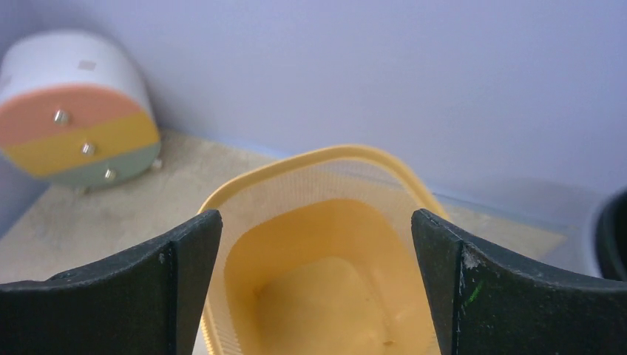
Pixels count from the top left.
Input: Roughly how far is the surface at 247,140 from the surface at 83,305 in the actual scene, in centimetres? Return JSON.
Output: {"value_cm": 69.6}
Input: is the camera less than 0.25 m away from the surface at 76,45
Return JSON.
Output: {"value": false}
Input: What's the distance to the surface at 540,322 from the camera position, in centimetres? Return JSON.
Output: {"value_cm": 6.3}
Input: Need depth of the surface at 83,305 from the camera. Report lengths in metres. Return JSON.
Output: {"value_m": 0.062}
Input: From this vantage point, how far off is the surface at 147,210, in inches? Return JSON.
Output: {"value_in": 25.5}
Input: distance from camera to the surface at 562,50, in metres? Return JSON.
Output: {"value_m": 0.422}
